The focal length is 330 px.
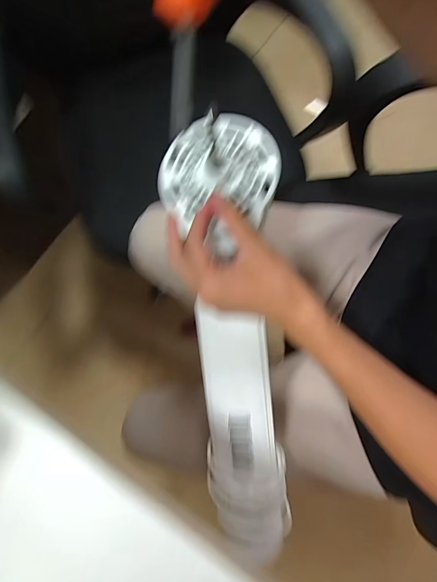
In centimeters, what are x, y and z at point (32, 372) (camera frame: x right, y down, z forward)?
(-54.7, 23.9, 96.3)

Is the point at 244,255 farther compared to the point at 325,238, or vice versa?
the point at 325,238

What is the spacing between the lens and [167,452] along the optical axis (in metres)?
0.474

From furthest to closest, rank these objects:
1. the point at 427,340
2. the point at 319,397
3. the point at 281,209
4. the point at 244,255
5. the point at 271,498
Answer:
the point at 281,209
the point at 319,397
the point at 271,498
the point at 427,340
the point at 244,255

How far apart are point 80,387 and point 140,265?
649 mm

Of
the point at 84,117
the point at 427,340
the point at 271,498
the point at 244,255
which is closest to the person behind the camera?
the point at 244,255

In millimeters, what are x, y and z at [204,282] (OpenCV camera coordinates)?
(-12, -8, 286)

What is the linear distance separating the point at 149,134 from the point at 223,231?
22.03 inches

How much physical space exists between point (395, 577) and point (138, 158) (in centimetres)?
134.2

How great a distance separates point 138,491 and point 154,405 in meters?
0.282

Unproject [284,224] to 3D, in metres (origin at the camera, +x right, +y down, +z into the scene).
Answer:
(0.092, -0.092, 0.456)

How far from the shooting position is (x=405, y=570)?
951 mm

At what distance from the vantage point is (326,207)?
47.7cm

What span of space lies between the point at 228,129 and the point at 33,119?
58.3 centimetres

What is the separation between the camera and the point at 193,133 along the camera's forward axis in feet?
1.112

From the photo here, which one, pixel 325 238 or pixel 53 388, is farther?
pixel 53 388

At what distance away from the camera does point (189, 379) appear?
1.073 m

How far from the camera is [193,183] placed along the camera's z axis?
13.01 inches

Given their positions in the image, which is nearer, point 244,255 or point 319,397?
point 244,255

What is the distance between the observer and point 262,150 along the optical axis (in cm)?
32.9

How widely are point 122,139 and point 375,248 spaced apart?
62.1cm

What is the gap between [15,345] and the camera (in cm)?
95.6

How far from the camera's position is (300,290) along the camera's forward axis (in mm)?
281
